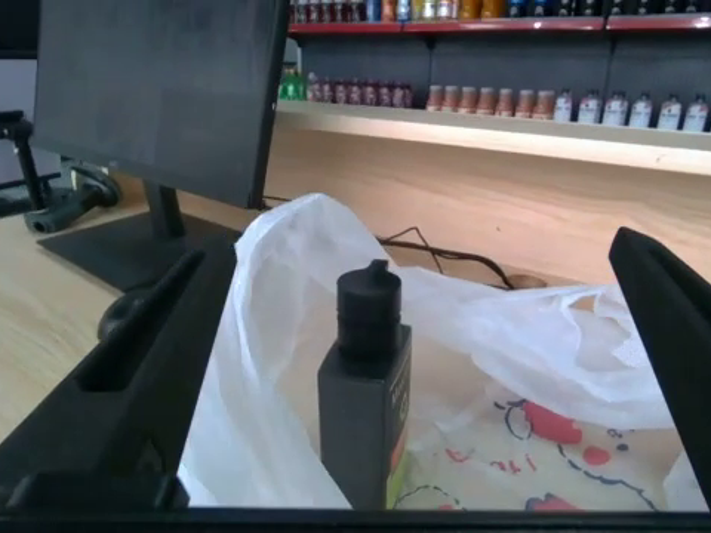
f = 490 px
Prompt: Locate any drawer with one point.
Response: I can't see the drawer here.

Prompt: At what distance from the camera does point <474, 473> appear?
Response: 26.2 cm or so.

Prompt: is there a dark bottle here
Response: Yes

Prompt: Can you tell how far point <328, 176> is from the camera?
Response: Its depth is about 67.0 cm.

